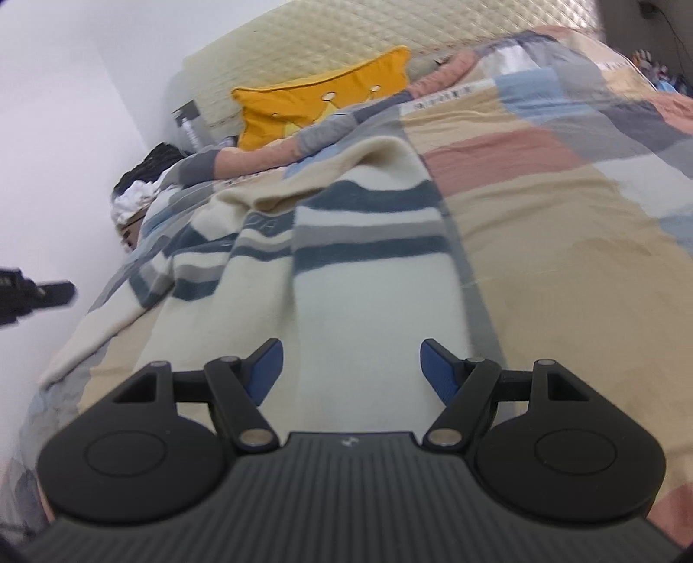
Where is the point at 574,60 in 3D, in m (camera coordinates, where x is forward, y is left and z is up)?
(0.575, -0.596, 0.556)

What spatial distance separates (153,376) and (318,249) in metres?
0.27

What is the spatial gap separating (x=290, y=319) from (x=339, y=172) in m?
0.28

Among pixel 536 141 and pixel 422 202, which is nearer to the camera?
pixel 422 202

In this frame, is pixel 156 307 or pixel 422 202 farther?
pixel 156 307

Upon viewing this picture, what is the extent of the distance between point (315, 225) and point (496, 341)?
0.23 m

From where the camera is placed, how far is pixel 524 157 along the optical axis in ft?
1.42

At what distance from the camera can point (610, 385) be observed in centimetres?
16.1

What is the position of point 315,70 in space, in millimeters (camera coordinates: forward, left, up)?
(1049, 140, 745)

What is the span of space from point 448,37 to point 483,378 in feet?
4.08

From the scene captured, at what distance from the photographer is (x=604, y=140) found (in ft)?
1.31

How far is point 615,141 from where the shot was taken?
0.39 m

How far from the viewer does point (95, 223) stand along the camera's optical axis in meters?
1.06

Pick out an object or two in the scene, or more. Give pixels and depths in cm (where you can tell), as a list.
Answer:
- white wall (56,108)
- yellow cushion (320,103): 95.7 cm
- quilted headboard (390,30): 92.9 cm
- patchwork duvet (563,225): 29.4 cm

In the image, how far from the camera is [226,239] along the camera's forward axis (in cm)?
53.1

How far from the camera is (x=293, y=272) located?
13.30 inches

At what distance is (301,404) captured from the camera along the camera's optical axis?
231 mm

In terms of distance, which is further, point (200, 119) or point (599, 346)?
point (200, 119)
